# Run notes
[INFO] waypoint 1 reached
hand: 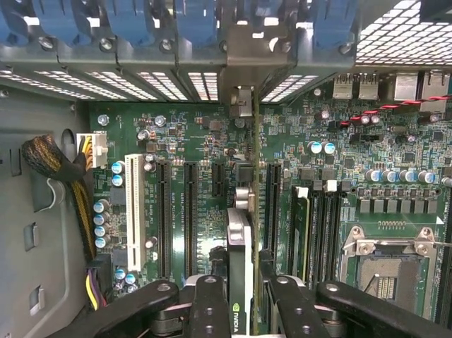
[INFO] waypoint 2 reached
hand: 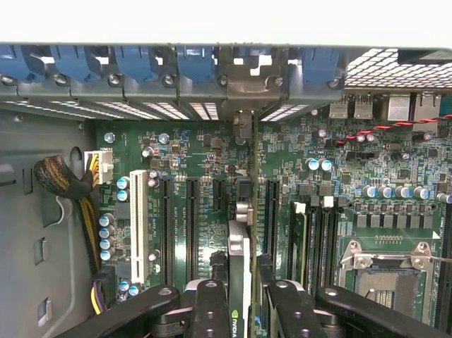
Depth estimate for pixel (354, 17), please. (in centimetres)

I'd say 6 centimeters.

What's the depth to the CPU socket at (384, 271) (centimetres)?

That's 22 centimeters.

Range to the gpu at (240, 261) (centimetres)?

That's 14 centimeters.

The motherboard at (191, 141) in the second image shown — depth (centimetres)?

Somewhere near 21 centimeters.

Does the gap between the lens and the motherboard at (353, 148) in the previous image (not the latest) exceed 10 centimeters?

yep

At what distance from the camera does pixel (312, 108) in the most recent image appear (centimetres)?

13 centimeters.

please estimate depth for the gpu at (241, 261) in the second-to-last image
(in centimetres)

The gpu at (241, 261) in the second-to-last image sits about 12 centimeters away.

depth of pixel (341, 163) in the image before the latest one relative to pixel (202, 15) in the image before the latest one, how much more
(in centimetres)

Just about 13 centimeters.

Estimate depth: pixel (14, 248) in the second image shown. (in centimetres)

That's 14 centimeters.

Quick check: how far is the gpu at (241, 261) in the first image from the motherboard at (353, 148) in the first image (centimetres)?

It's about 14 centimeters.

